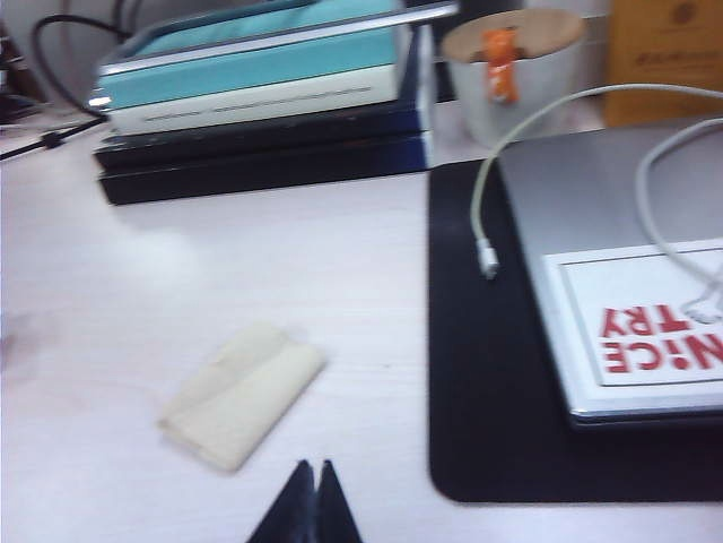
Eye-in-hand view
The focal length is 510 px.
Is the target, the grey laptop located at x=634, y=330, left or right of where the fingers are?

Right

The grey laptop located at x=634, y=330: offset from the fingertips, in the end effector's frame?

122 millimeters to the right, 58 millimeters down, 117 millimeters forward

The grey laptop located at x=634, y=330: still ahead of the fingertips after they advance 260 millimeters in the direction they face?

No

